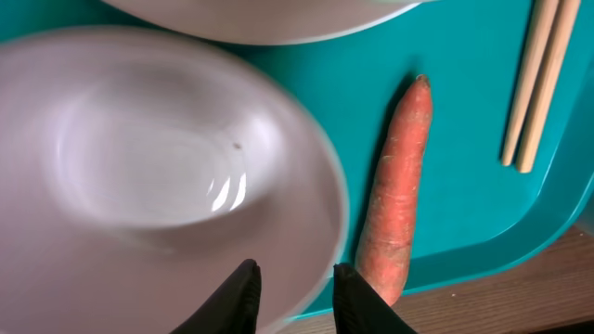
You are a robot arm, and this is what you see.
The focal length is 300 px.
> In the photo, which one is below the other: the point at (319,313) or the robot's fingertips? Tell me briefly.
In the photo, the point at (319,313) is below the robot's fingertips.
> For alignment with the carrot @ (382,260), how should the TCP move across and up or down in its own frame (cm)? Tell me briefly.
Shift 4.3 cm right and 3.5 cm down.
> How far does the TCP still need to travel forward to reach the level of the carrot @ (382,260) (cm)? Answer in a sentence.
The approach depth from the fingertips to the carrot @ (382,260) is about 4.4 cm.
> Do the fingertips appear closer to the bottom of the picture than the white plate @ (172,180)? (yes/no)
Yes.
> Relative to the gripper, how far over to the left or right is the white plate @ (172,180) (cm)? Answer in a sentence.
In the left-right direction, the white plate @ (172,180) is displaced from the claw by 5.3 cm left.
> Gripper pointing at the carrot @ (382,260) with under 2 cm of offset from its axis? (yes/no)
No
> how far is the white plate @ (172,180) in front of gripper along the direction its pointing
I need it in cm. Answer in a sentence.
The approach-axis offset between the TCP and the white plate @ (172,180) is 4.3 cm.
